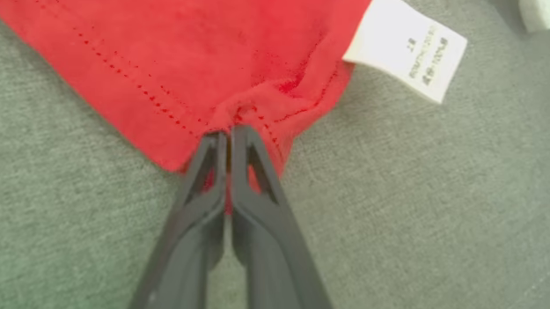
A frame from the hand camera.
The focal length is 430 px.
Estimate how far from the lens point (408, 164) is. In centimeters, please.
Approximately 15.3 centimetres.
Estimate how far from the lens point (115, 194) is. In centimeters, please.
Approximately 9.8 centimetres.
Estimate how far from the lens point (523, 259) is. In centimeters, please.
Approximately 16.3 centimetres.
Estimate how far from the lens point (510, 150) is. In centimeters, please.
Approximately 18.3 centimetres.
